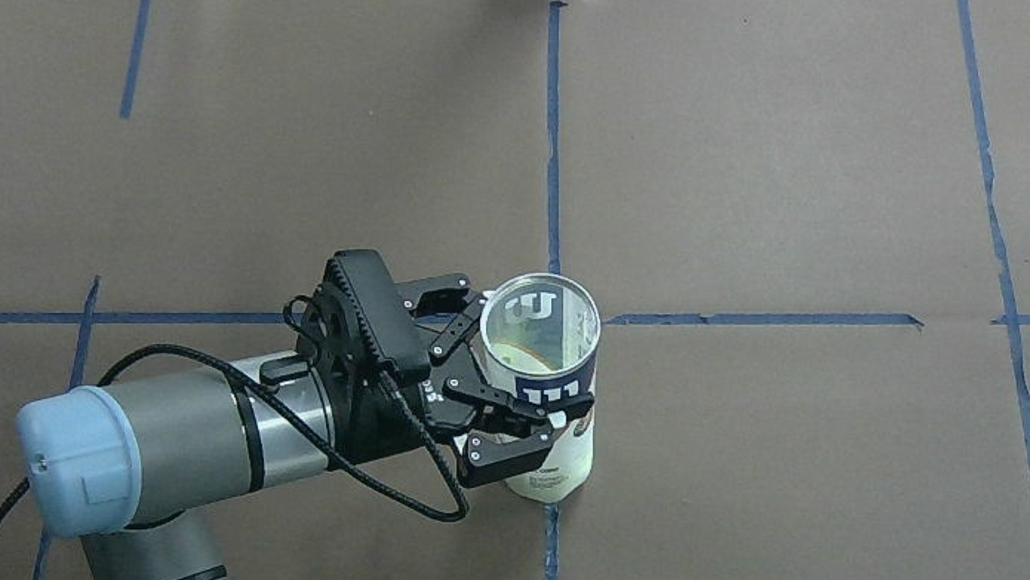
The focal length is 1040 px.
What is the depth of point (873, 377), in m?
0.886
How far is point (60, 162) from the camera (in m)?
0.945
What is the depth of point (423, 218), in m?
0.934
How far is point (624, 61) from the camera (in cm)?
99.3
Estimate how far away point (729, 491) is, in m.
0.848
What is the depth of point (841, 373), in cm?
88.5
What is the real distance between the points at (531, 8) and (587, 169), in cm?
19.9
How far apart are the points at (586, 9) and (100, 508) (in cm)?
71.7
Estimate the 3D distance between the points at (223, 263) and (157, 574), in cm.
38.1
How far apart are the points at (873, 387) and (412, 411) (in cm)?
44.3
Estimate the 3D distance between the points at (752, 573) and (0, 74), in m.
0.835
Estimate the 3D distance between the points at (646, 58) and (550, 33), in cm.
9.9
